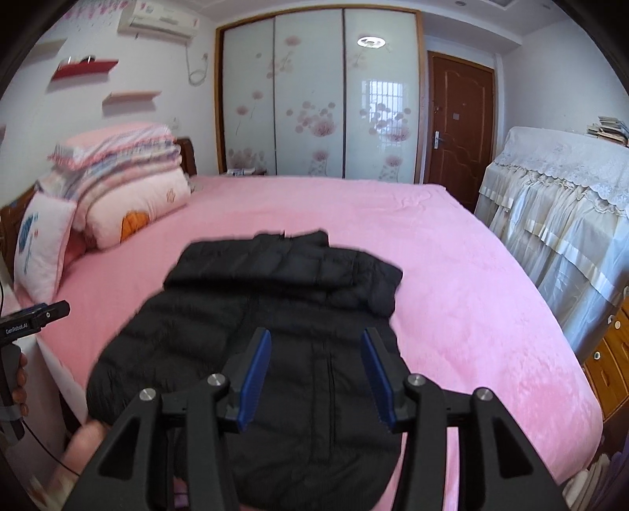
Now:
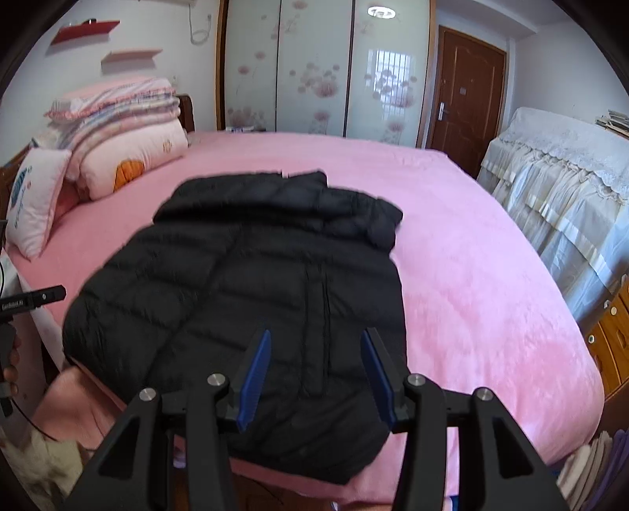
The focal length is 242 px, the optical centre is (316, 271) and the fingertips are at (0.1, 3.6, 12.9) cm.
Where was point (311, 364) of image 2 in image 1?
[319, 435]
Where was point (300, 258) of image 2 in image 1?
[306, 336]
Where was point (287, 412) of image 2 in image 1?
[300, 474]
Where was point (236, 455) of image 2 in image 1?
[259, 506]
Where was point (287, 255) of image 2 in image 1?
[294, 332]
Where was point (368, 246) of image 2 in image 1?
[369, 315]
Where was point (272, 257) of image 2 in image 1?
[280, 334]
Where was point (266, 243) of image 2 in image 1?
[273, 319]
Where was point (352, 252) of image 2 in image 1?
[354, 326]
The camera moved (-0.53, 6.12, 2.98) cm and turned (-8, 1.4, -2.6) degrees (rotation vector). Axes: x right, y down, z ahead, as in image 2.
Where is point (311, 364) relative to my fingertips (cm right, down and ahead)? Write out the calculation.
Match in image 1: (319, 435)
Lens distortion: too large to triangulate
Estimated depth ≈ 21.5 cm
Right of the camera ≈ -0.5 cm
Down from the camera ≈ 8.8 cm
Offset = (right, down, depth) - fingertips = (-0.5, 8.8, 21.5) - (0.1, 3.6, 12.9) = (-0.6, 5.2, 8.6) cm
If I closed now, would that point be between the fingertips? no
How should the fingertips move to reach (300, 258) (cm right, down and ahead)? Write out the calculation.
Match in image 1: (306, 336)
Lens distortion: small
Corrected for the turn = (306, 336) rotated by (8, -1.4, 2.6) degrees = (298, 300)
Parallax in y = 300 - 258 = 42 px
Pixels from centre = 300 - 271 = 29 px
Depth = (focal length · move down - pixels from centre · move ahead) / parallax = (242 · 6.12 - 29 · 2.98) / 42 = (1481.04 - 86.42) / 42 = 1394.62 / 42 = 33.2 cm
Right of the camera = (x - centre x) · depth / focal length = (300 - 316) · 33.2 / 242 = -2.2 cm
Down from the camera = (y - centre y) · depth / focal length = (258 - 271) · 33.2 / 242 = -1.8 cm
Offset = (right, down, depth) - fingertips = (-2.2, -1.8, 33.2) - (0.1, 3.6, 12.9) = (-2.3, -5.4, 20.3) cm
If I closed now, would that point be between the fingertips? no
